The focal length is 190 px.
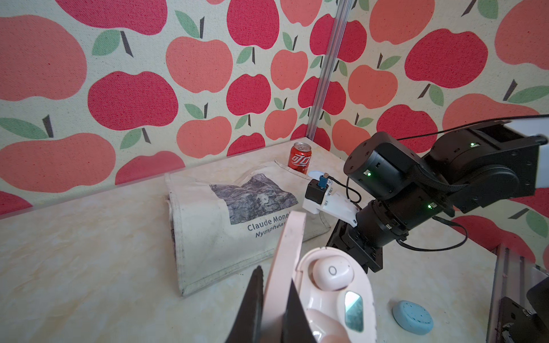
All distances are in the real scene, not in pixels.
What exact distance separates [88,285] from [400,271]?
1.988 ft

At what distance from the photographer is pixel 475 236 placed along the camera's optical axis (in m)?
0.594

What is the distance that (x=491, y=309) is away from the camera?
39.7cm

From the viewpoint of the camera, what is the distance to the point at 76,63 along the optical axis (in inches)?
15.19

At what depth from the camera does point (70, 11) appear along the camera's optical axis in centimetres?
35.3

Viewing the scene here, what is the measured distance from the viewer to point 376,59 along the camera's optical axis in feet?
2.285

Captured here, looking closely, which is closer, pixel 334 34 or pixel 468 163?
pixel 468 163

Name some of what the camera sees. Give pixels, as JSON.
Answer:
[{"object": "open pink case", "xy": [335, 297]}]

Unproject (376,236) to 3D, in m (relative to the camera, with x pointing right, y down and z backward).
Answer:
(0.148, 0.090, -0.268)

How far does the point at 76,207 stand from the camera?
1.418 feet

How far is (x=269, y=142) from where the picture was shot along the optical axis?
850mm

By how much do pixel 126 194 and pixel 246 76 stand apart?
0.475 meters

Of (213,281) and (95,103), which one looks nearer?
(213,281)

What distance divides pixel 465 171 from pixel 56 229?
2.202 ft

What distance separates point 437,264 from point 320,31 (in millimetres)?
797

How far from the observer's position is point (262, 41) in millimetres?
623

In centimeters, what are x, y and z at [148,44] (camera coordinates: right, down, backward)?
(-28.3, -26.8, -44.3)
